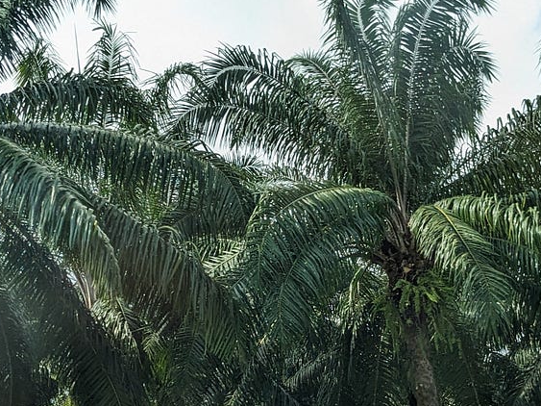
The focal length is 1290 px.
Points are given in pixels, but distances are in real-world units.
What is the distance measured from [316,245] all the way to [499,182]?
8.99 ft

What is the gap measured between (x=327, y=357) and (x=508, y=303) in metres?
6.18

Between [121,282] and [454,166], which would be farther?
[454,166]

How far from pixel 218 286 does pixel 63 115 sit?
2.73 m

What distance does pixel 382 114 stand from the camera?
14.5m

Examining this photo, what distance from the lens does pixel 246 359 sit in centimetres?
1366

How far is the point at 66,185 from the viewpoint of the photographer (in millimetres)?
11892

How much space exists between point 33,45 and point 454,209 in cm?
487

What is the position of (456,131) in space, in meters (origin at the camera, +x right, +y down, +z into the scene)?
(2.21, -0.85, 15.15)

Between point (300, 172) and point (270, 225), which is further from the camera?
point (300, 172)

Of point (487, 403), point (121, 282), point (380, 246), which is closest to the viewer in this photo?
point (121, 282)

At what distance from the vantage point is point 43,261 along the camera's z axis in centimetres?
1464

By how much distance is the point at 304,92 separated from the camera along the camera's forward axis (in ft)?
50.8

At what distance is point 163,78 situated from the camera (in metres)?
15.1

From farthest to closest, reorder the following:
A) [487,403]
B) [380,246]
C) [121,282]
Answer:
[487,403], [380,246], [121,282]

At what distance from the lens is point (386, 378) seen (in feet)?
55.5

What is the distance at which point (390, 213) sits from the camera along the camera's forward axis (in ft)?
47.7

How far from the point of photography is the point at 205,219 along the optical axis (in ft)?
47.7

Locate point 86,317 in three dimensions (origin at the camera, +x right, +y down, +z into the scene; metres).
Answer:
(-2.10, 1.31, 15.08)

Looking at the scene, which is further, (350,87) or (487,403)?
(487,403)

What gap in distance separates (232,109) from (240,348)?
12.9ft

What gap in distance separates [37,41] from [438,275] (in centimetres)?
498

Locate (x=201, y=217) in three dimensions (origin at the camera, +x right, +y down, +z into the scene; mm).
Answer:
(-780, 170, 14784)
